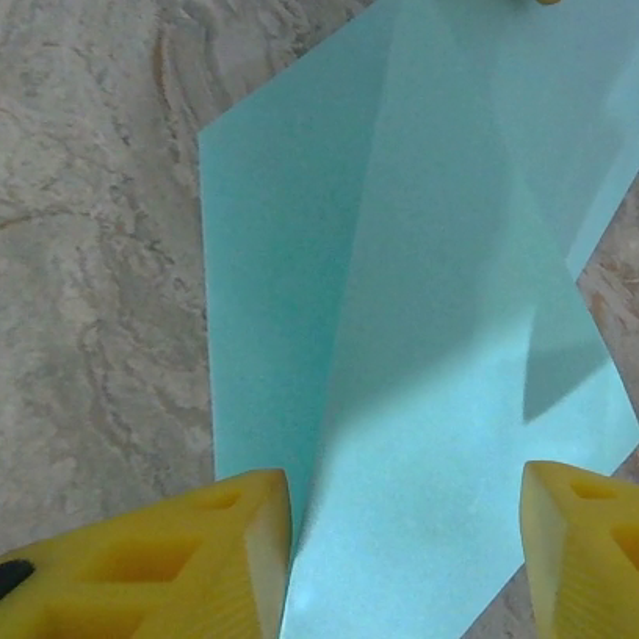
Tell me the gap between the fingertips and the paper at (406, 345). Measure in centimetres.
approximately 2.3 centimetres
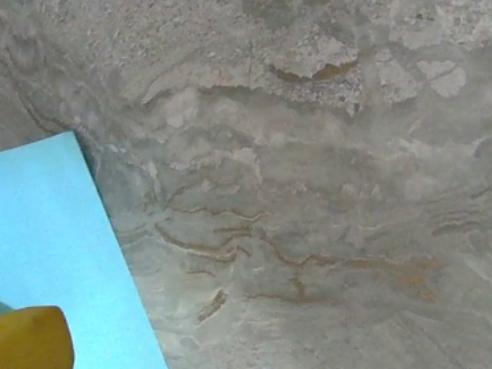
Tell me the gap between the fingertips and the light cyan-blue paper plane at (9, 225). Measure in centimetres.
approximately 27.7 centimetres
